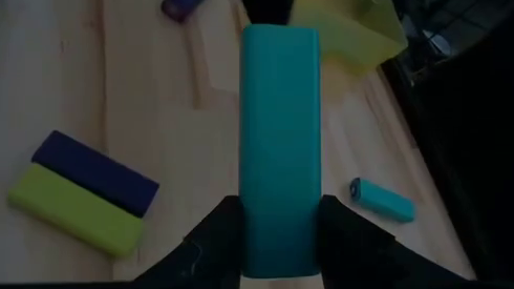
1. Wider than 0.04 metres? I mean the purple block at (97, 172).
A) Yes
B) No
B
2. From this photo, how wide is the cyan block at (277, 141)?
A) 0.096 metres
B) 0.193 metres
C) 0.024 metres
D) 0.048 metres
C
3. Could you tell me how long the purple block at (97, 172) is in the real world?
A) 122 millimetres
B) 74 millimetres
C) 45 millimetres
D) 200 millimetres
B
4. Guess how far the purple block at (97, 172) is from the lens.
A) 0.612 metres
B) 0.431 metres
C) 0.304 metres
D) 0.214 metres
D
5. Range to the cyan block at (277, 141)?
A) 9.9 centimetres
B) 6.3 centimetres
A
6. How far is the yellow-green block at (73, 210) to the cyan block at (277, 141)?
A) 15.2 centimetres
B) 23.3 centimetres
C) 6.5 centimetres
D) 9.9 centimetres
A
